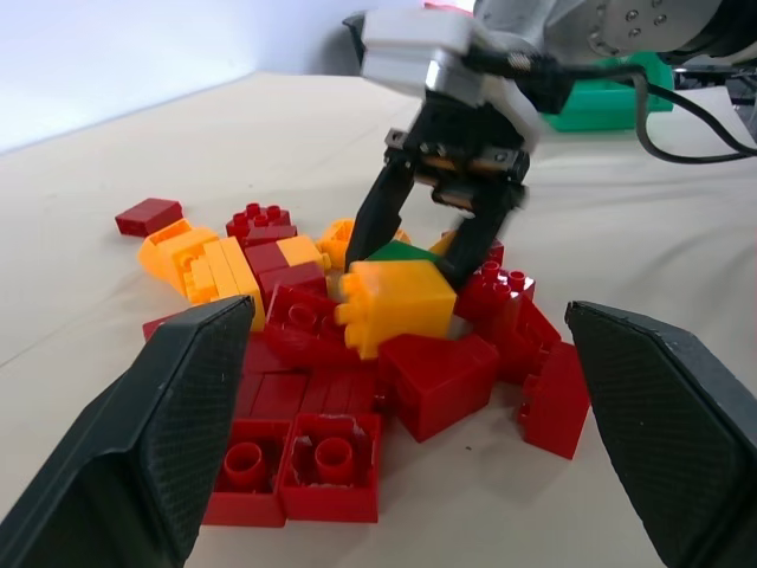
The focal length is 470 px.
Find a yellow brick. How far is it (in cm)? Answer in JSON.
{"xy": [398, 296], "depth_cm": 18.1}
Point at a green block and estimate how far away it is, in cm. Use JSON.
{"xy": [393, 251], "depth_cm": 23.1}
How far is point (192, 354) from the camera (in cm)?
7.0
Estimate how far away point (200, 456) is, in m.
0.073
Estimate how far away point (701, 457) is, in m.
0.062
